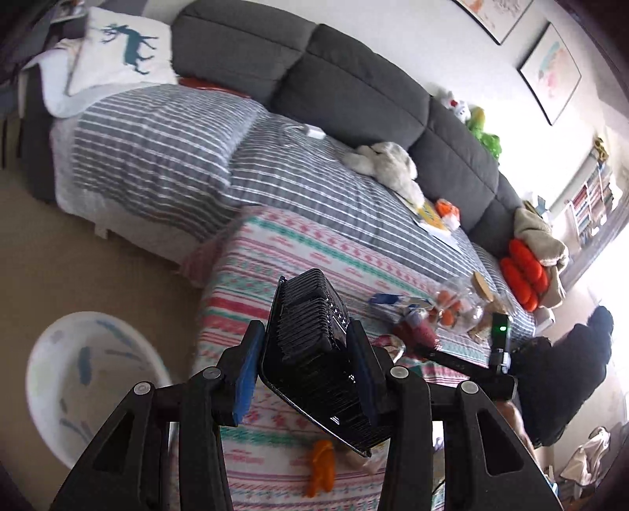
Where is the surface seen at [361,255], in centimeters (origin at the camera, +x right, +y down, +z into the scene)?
(10.5, -1.6, 46.2)

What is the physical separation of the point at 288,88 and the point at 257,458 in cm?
97.3

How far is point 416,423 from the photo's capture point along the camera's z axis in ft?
0.16

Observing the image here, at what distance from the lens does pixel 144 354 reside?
0.20 metres

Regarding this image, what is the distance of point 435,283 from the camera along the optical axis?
0.57 meters

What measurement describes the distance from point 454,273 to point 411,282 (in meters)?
0.22

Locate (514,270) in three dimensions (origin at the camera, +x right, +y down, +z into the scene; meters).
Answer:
(1.151, 0.036, 0.979)

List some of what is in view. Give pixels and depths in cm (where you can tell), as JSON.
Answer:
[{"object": "black ribbed plastic container", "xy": [315, 354], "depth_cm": 9.5}, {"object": "orange scrap", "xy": [320, 468], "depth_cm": 18.0}, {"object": "grey sofa", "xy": [315, 98], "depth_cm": 71.0}, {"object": "white waste bin", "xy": [91, 377]}]

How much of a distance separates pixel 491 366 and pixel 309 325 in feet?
0.92

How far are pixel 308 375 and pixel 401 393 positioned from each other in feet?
0.15

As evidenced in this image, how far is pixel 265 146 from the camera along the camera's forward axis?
0.49 metres

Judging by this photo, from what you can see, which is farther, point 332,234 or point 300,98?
point 300,98

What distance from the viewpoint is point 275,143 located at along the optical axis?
53.3 cm

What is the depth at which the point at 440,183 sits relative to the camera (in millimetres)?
936

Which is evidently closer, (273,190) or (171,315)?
(273,190)

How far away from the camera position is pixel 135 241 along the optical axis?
1.627 feet

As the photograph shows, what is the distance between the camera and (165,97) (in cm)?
40.4
